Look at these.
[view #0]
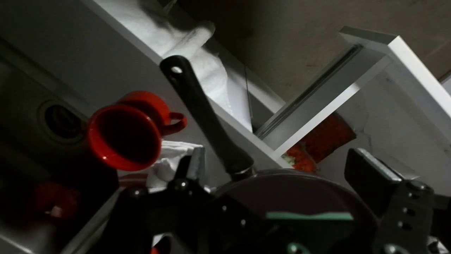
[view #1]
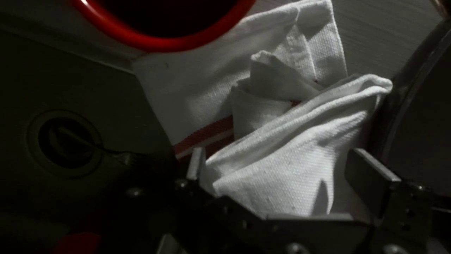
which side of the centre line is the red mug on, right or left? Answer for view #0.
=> left
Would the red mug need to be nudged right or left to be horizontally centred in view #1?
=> right
